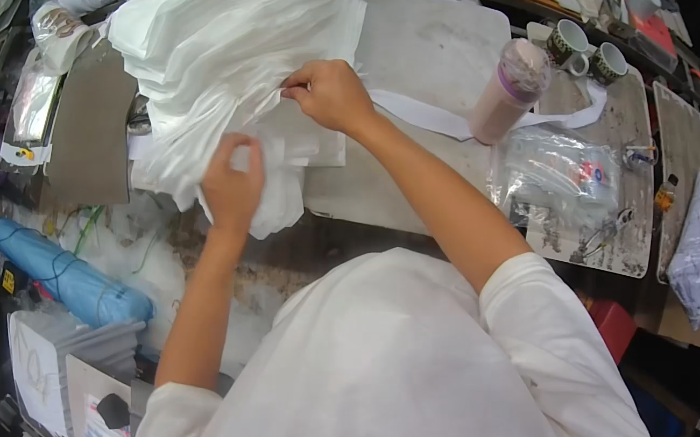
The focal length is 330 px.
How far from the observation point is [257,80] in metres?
0.392

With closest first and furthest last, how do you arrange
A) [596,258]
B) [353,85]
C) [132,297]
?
[353,85] < [596,258] < [132,297]

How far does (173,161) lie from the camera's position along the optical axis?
1.172 ft

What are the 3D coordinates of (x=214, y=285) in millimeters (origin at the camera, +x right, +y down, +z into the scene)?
(-167, 83, 385)

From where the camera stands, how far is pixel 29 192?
159.2 centimetres

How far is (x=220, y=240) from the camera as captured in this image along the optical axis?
1.282ft

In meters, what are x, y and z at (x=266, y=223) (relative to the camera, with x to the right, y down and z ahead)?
(-0.147, 0.008, 0.574)

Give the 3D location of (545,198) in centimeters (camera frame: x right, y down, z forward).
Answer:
(39.3, -4.4, 58.0)

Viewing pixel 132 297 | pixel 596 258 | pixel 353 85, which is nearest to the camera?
pixel 353 85

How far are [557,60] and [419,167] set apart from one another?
56.7 cm

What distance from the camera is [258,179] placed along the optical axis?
0.396 metres

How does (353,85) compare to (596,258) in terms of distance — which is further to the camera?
(596,258)

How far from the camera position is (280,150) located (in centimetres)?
50.0

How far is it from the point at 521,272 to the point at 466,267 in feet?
0.242

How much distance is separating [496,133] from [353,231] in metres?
1.015

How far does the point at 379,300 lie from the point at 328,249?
111.9 centimetres

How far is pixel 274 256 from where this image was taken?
144.6 centimetres

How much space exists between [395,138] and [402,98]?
1.008 ft

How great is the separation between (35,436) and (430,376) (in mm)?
1743

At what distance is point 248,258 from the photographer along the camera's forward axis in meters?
1.438

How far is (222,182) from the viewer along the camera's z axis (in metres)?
0.379
